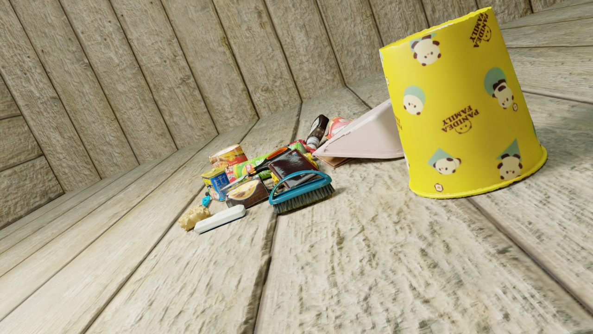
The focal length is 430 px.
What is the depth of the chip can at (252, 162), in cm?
126.2
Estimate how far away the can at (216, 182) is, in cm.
124.7
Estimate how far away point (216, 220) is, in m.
1.005
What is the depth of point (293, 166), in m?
1.132
